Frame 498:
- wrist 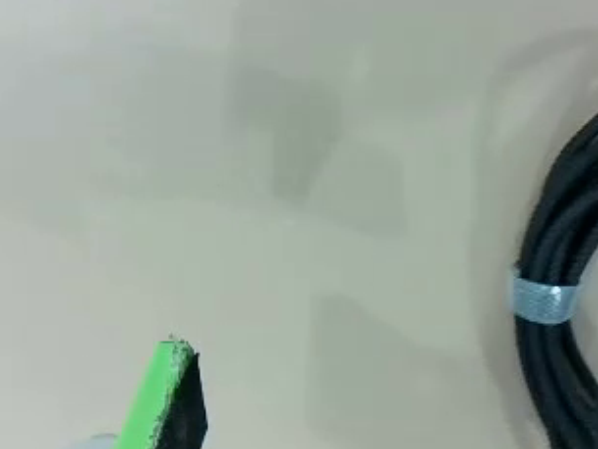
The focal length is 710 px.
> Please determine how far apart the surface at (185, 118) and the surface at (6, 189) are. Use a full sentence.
The distance separating the surface at (185, 118) and the surface at (6, 189) is roughly 2.4 inches.
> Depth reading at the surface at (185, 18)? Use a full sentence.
The surface at (185, 18) sits 7.2 inches from the camera.
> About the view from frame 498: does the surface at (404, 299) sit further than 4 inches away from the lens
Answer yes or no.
Yes
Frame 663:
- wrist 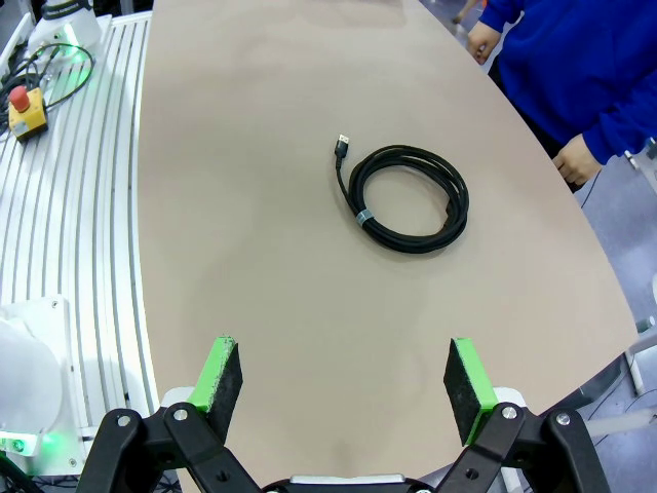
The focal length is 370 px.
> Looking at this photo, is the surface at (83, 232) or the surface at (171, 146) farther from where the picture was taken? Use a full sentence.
Ranking the surface at (83, 232) and the surface at (171, 146) by depth, the farther comes out as the surface at (83, 232).
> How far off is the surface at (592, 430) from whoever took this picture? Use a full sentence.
The surface at (592, 430) sits 26.7 inches from the camera.
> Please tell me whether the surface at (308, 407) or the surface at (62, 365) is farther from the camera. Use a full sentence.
Of the surface at (308, 407) and the surface at (62, 365), the more distant from the viewpoint is the surface at (62, 365).
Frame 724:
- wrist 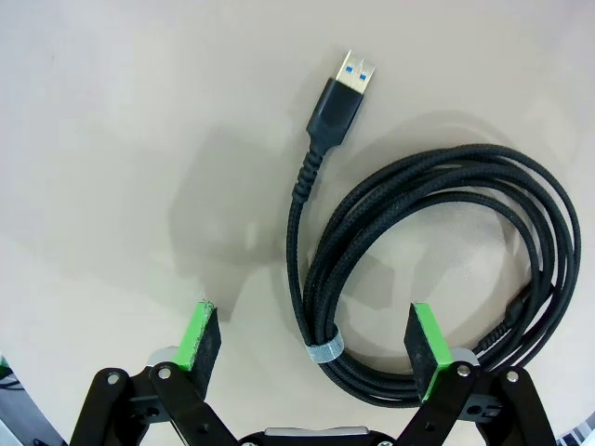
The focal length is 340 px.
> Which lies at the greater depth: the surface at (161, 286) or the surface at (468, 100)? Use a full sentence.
From the camera's viewpoint, the farther of the surface at (161, 286) and the surface at (468, 100) is the surface at (161, 286).
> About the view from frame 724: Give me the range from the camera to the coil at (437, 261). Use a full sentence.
Looking through the camera, the coil at (437, 261) is about 5.7 inches away.
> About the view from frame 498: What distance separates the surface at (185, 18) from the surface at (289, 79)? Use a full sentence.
Taking depth into account, the surface at (185, 18) and the surface at (289, 79) are 1.3 inches apart.
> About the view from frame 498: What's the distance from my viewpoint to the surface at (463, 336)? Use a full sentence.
The depth at the surface at (463, 336) is 7.7 inches.
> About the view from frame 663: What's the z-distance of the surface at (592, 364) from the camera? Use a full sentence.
From the lens, the surface at (592, 364) is about 14.3 inches away.
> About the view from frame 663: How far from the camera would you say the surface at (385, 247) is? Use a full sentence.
From where the picture was taken, the surface at (385, 247) is about 15.1 inches away.
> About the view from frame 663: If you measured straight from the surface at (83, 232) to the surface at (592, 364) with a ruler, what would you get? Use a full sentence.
The distance from the surface at (83, 232) to the surface at (592, 364) is 28.7 inches.
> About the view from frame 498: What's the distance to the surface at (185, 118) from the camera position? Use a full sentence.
In camera coordinates, the surface at (185, 118) has a depth of 7.4 inches.
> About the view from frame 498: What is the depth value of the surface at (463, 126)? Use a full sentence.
The distance between the lens and the surface at (463, 126) is 7.1 inches.
